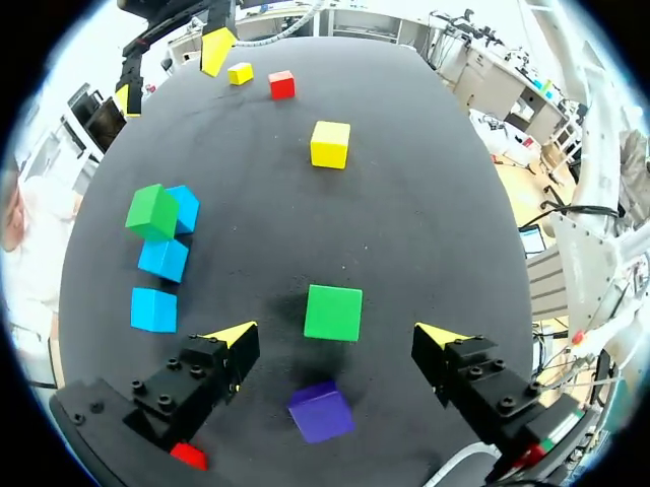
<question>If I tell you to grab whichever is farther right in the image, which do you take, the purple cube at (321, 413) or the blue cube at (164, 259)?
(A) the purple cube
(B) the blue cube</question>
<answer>A</answer>
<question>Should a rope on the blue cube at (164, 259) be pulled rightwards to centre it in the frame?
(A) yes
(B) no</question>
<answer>A</answer>
